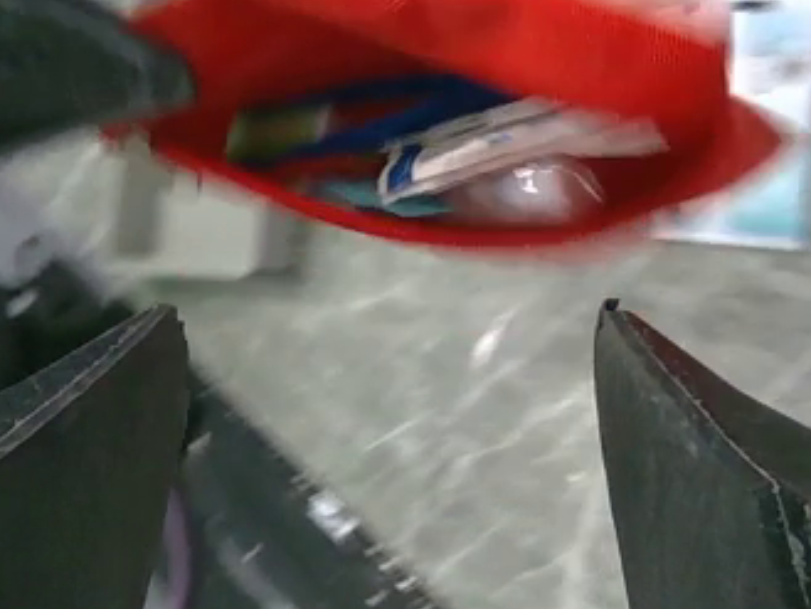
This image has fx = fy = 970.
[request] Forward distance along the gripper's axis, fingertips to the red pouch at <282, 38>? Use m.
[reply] 0.118 metres
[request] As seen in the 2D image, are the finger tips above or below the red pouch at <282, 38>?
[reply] below
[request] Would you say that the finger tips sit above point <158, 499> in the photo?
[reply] yes
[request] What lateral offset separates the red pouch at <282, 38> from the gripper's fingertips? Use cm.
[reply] left: 3.3 centimetres
